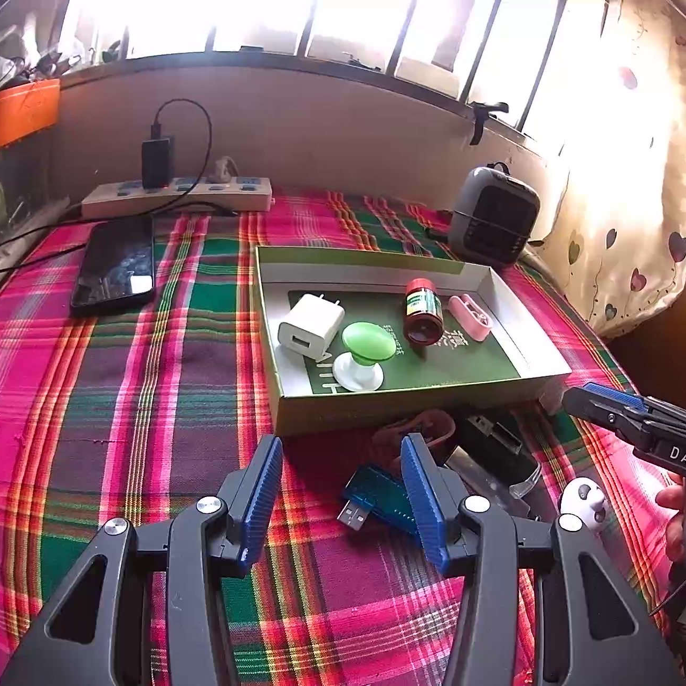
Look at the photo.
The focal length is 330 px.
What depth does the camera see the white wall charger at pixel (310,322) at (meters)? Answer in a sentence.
The range from the camera to the white wall charger at pixel (310,322) is 0.208 m.
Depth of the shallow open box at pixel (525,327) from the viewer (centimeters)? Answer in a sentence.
The depth of the shallow open box at pixel (525,327) is 27.6 cm.
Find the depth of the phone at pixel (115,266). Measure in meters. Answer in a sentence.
The phone at pixel (115,266) is at a depth of 0.226 m.
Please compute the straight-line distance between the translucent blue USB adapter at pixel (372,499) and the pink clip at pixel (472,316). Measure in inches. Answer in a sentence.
A straight line from the translucent blue USB adapter at pixel (372,499) to the pink clip at pixel (472,316) would be 7.6 in long.
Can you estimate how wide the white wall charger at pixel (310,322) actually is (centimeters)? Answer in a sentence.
The width of the white wall charger at pixel (310,322) is 3.4 cm.
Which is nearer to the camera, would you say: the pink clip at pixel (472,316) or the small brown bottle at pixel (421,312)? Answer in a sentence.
For the pink clip at pixel (472,316) versus the small brown bottle at pixel (421,312), closer to the camera is the small brown bottle.
